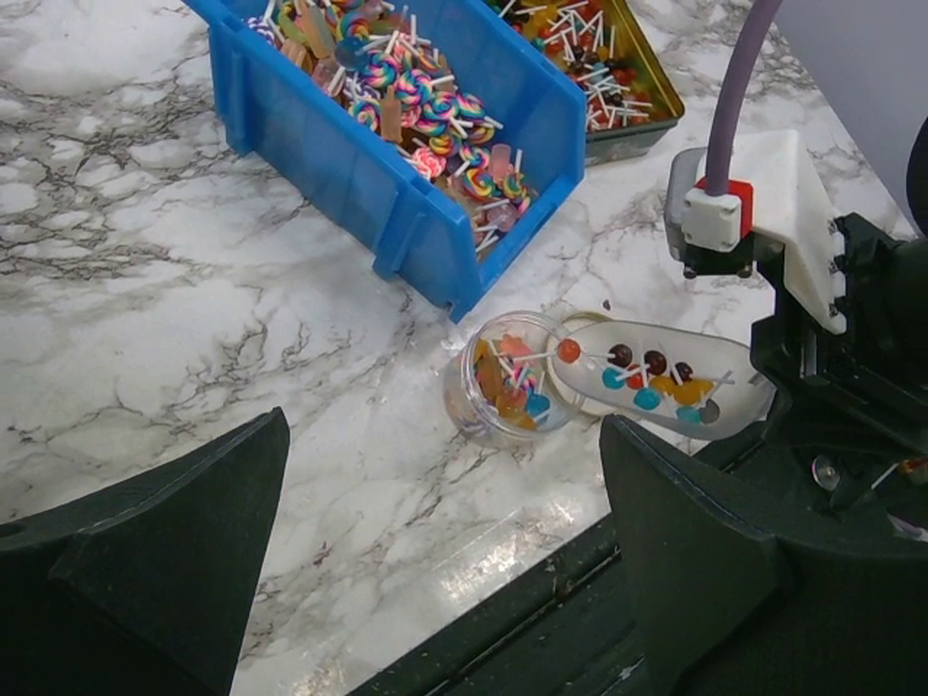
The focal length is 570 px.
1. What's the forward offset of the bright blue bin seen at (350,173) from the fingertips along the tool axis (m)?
0.228 metres forward.
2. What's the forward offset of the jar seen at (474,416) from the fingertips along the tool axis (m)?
0.128 metres forward.
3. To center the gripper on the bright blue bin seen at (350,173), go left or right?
That's left.
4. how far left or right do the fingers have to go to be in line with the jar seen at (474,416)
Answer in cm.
1.1 centimetres right, more or less.
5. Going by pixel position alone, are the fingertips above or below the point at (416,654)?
The fingertips appear above the point at (416,654) in the image.
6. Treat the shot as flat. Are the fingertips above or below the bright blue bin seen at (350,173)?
In the shot, the fingertips are below the bright blue bin seen at (350,173).
